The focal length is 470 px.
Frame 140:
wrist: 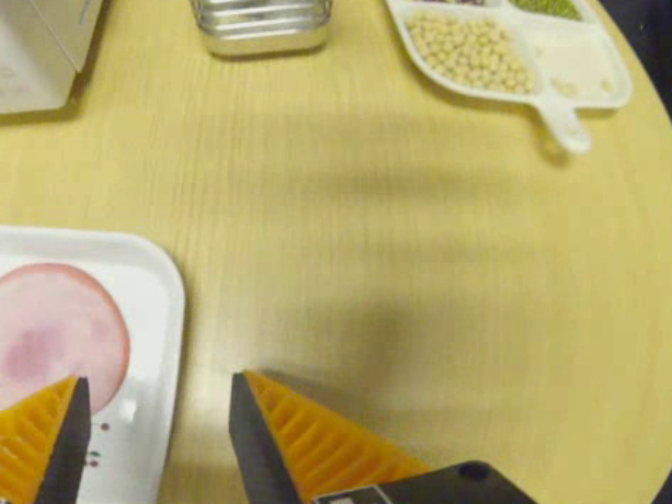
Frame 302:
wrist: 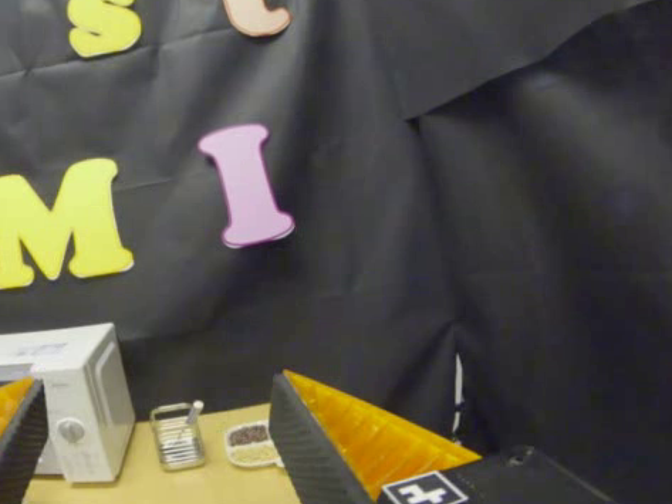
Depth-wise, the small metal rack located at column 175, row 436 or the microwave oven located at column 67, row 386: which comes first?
Between the small metal rack located at column 175, row 436 and the microwave oven located at column 67, row 386, the one closer to the camera is the microwave oven.
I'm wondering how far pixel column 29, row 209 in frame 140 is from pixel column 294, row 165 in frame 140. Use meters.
Taking depth into account, pixel column 294, row 165 in frame 140 and pixel column 29, row 209 in frame 140 are 0.135 m apart.
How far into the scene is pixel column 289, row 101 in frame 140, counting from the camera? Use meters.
The estimated depth of pixel column 289, row 101 in frame 140 from the camera is 0.216 m.
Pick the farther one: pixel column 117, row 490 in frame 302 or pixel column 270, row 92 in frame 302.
Comparing pixel column 117, row 490 in frame 302 with pixel column 270, row 92 in frame 302, the object at greater depth is pixel column 270, row 92 in frame 302.
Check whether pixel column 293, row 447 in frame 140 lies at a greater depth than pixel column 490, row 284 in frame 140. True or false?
False
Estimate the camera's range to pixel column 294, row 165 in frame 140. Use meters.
The z-distance from the camera to pixel column 294, row 165 in frame 140 is 0.208 m.
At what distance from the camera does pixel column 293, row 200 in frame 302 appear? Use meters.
The camera is separated from pixel column 293, row 200 in frame 302 by 1.014 m.
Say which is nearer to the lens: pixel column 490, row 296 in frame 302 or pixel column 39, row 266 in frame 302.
Looking at pixel column 490, row 296 in frame 302 and pixel column 39, row 266 in frame 302, what sits nearer the lens is pixel column 39, row 266 in frame 302.
